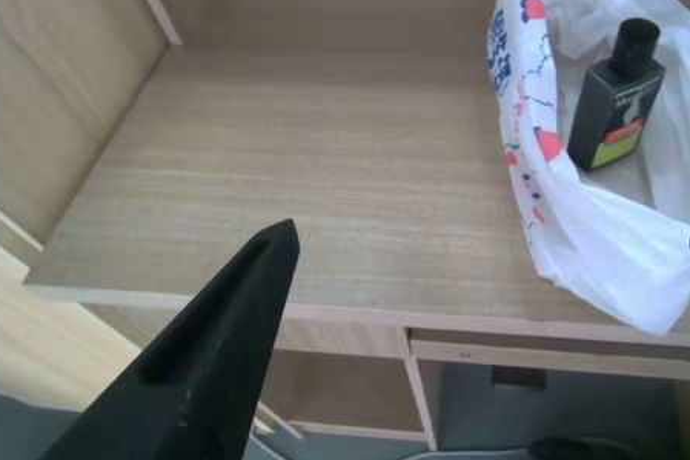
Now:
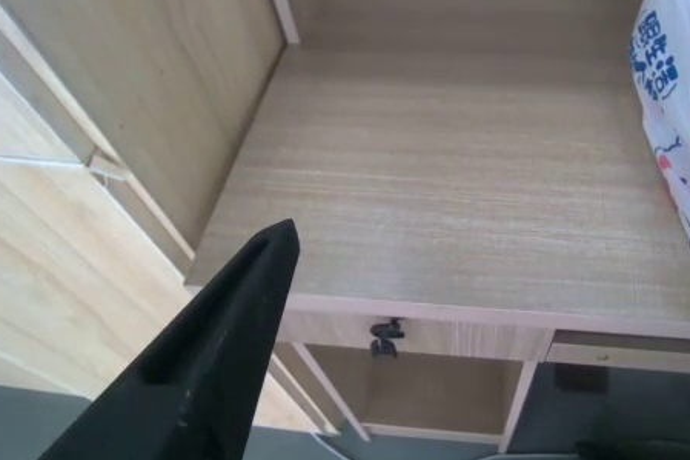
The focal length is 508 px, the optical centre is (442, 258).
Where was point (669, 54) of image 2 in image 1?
[507, 51]
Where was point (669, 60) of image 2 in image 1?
[506, 57]
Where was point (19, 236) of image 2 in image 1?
out of view
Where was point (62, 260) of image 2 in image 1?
out of view
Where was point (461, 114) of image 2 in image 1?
[328, 114]
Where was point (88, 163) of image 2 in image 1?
out of view
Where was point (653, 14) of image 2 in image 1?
[501, 12]
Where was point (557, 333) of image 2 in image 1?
[408, 330]
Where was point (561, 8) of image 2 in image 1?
[449, 7]
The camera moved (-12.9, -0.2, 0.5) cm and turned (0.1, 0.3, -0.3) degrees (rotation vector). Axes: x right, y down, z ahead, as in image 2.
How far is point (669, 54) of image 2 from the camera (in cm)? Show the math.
In image 1: (507, 51)
Lens distortion: small
With the camera's turn undone = (507, 51) rotated by (-0.1, -0.3, 0.3) degrees = (505, 53)
Disparity in x = 505 - 669 = -164 px
Pixels from centre = 505 - 442 = 63 px
Depth = (focal length × move right - pixels from centre × move ahead) / disparity = (508 × (-12.9) - 63 × 0.5) / (-164) = (-6553.2 - 31.5) / (-164) = -6584.7 / (-164) = 40.2 cm
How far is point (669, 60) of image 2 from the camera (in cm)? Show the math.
In image 1: (506, 57)
Lens distortion: small
With the camera's turn undone = (506, 57) rotated by (-0.1, -0.3, 0.3) degrees = (504, 58)
Disparity in x = 504 - 669 = -165 px
Pixels from centre = 504 - 442 = 62 px
Depth = (focal length × move right - pixels from centre × move ahead) / disparity = (508 × (-12.9) - 62 × 0.5) / (-165) = (-6553.2 - 31) / (-165) = -6584.2 / (-165) = 39.9 cm
